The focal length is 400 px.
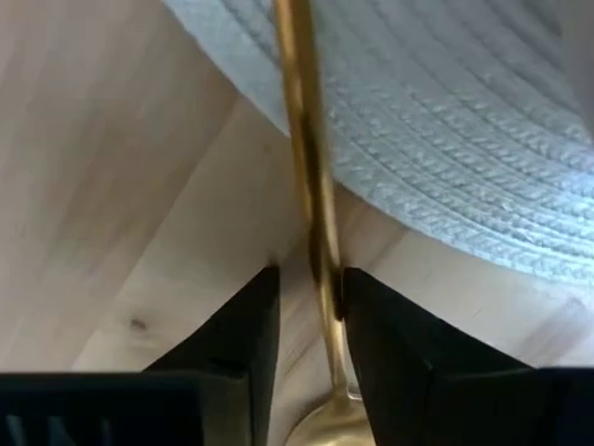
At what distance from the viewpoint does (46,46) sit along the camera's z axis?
0.082 m

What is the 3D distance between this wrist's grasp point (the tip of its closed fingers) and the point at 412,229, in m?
0.029

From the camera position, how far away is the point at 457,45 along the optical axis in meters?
0.092

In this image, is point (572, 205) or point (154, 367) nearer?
point (154, 367)

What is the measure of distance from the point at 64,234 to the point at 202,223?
0.035m

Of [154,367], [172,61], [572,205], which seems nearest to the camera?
[154,367]

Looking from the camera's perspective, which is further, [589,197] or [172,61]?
[589,197]

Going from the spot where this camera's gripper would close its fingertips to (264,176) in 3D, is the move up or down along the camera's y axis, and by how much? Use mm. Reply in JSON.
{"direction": "up", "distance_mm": 30}

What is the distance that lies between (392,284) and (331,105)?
0.177 ft

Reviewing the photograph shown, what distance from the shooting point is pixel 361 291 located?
0.298 feet

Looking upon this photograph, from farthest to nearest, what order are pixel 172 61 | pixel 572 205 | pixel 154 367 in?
pixel 572 205 → pixel 172 61 → pixel 154 367

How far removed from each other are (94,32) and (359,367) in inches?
3.59

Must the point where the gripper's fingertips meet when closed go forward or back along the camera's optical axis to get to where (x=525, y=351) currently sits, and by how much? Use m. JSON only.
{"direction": "forward", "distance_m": 0.026}

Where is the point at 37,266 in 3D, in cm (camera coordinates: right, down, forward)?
(-6.8, 1.1, 10.2)

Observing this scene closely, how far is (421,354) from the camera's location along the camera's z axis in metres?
0.063

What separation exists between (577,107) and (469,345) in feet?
0.232

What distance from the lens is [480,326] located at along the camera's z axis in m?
0.128

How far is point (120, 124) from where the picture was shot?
0.091 m

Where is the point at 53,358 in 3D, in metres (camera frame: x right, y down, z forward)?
(-0.070, 0.039, 0.114)

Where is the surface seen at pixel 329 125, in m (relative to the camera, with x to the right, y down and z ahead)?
(0.008, -0.023, 0.095)

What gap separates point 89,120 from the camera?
0.090 meters

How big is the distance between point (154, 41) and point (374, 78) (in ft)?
0.160

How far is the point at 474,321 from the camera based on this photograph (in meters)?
0.127

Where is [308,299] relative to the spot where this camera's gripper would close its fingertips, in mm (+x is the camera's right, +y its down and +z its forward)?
(-3, 3, 7)

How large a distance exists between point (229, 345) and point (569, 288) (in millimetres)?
111

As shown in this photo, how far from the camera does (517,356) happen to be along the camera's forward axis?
135 mm

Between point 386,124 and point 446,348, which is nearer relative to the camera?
point 446,348
